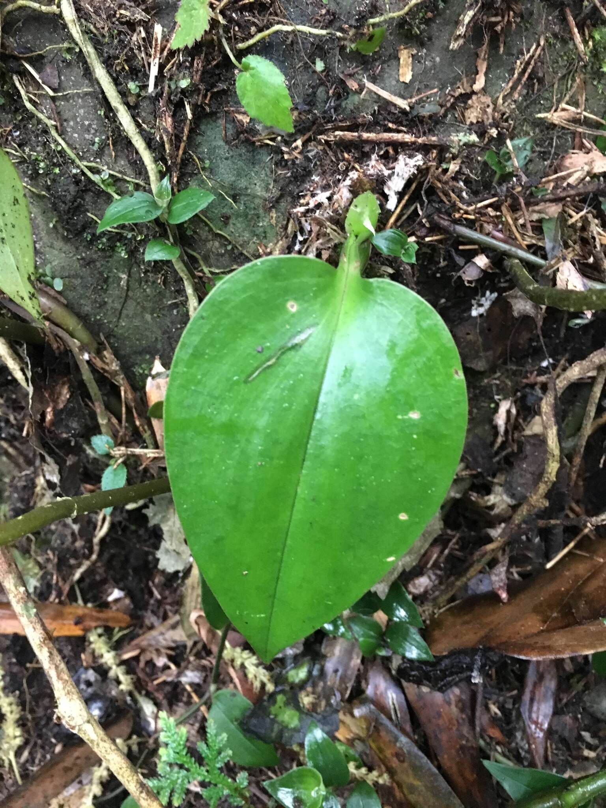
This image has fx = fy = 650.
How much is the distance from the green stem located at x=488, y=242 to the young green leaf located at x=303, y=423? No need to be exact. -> 10 centimeters
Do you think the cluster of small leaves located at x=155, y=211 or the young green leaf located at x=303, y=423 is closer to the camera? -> the young green leaf
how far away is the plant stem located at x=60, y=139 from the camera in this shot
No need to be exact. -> 23 centimeters
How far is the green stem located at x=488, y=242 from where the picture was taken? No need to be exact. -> 23 centimeters
